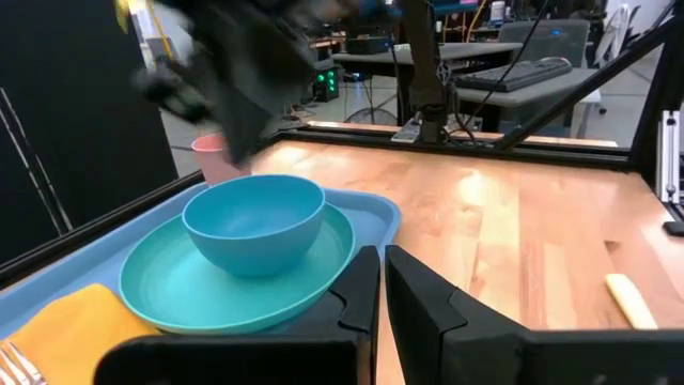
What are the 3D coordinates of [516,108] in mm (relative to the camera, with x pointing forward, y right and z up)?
(887, 443, 226)

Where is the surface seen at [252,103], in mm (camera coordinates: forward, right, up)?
(198, -53, 53)

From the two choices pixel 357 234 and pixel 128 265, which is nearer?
pixel 128 265

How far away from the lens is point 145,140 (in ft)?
8.352

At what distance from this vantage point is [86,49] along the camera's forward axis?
2.051m

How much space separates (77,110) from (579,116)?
304.2 centimetres

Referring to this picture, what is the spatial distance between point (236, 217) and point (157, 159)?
2.632m

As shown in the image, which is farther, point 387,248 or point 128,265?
point 128,265

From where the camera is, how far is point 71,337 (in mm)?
297

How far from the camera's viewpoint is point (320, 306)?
68 mm

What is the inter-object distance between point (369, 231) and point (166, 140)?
271.8 centimetres

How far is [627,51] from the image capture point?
1.760ft

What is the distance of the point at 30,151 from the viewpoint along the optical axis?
188.3 centimetres

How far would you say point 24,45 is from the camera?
177.8 centimetres

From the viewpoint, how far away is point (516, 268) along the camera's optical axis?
38.5 cm

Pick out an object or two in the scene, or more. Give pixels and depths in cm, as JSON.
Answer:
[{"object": "teal plate", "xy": [161, 289], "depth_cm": 36.4}, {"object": "teal bowl", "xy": [253, 222], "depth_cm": 43.2}]

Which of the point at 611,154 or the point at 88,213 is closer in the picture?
the point at 611,154

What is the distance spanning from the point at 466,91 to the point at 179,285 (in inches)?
34.50
